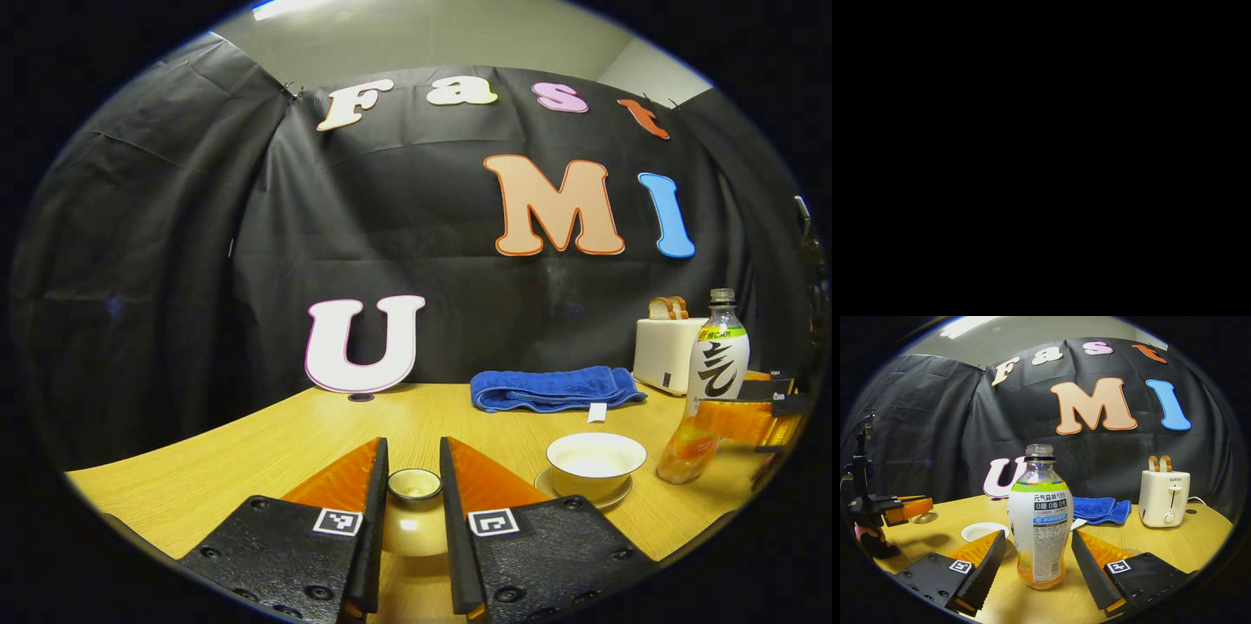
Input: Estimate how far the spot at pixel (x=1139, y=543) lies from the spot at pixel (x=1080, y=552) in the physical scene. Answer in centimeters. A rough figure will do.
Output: 25 centimeters
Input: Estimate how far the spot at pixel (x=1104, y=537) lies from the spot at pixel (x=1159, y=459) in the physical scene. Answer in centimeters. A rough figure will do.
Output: 47 centimeters
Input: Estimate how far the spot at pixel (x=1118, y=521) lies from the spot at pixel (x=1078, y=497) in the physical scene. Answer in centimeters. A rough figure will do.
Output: 35 centimeters
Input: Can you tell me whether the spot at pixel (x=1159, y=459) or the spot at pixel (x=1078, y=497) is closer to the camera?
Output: the spot at pixel (x=1159, y=459)
